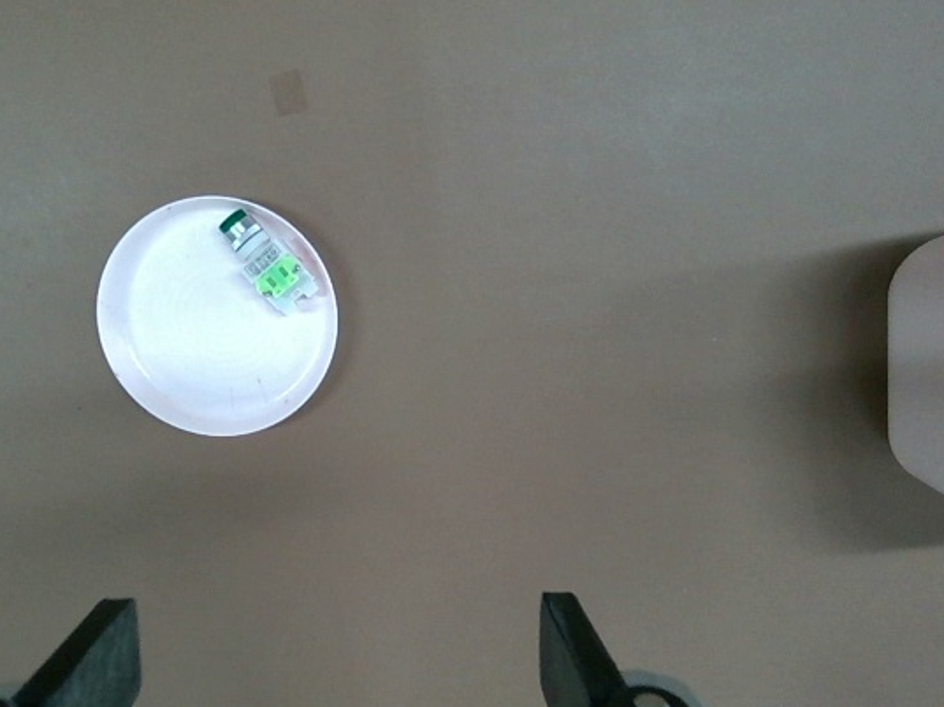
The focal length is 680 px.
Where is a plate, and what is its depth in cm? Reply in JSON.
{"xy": [196, 343], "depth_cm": 54.1}
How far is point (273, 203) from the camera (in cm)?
52.1
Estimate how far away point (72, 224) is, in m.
0.53
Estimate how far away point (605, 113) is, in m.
0.50
